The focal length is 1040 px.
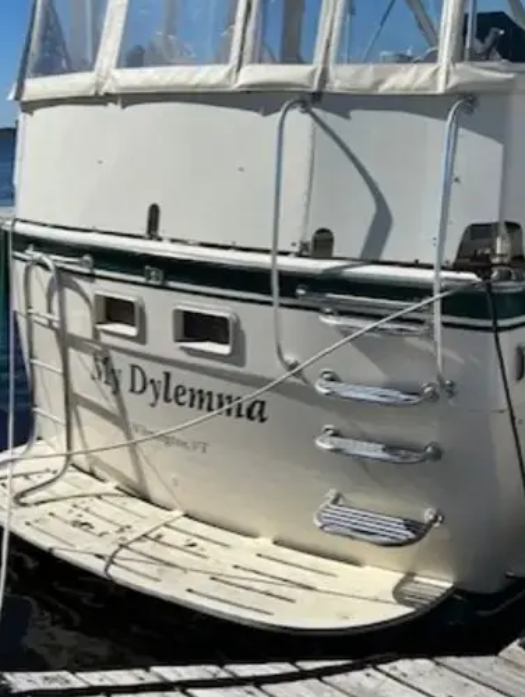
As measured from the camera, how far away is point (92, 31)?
19.1 feet

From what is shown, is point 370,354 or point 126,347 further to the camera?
point 126,347

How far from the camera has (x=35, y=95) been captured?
609 centimetres

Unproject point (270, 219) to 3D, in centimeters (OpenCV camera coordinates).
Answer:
(4, -60, 483)

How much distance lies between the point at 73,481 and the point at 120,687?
254cm

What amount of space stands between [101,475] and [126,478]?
0.92 ft

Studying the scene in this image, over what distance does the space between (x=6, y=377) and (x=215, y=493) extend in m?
8.14

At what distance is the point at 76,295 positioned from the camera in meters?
5.78

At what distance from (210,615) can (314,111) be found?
2314 mm

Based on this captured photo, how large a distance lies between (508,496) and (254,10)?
258 cm

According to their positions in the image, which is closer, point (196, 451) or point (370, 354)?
point (370, 354)

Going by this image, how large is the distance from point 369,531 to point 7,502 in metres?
2.21

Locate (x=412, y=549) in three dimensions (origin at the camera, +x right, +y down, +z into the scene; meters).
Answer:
(0.69, 0.93, 4.76)

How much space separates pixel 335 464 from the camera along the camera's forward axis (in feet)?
15.8

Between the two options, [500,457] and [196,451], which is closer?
[500,457]

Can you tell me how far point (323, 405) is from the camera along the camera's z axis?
187 inches

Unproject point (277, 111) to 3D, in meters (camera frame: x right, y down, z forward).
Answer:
(0.07, -1.10, 4.79)

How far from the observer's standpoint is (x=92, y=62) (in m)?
5.78

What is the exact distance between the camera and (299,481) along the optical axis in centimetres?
499

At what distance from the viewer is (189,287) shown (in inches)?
201

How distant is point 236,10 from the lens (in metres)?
5.02
